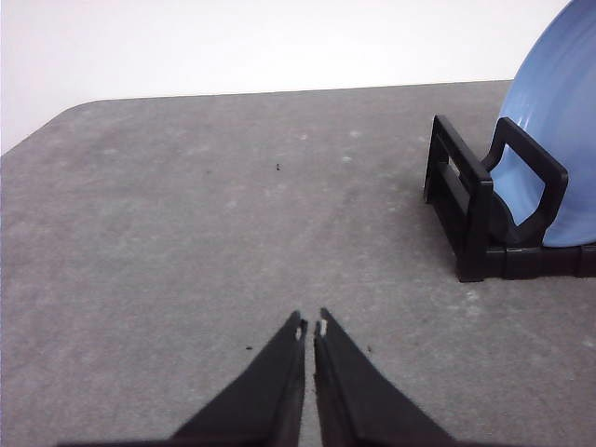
Quick one: the spot at 148,421 nearer the lens than the spot at 479,87? True or false?
true
Depth to the spot at 174,353, please.
10.1 in
Find the distance between the spot at 477,195 and the camera.
10.5 in
Of the spot at 538,381 and the spot at 327,292, which lies nearer to the camera?
the spot at 538,381
Camera distance of the spot at 76,97?
27.3 in
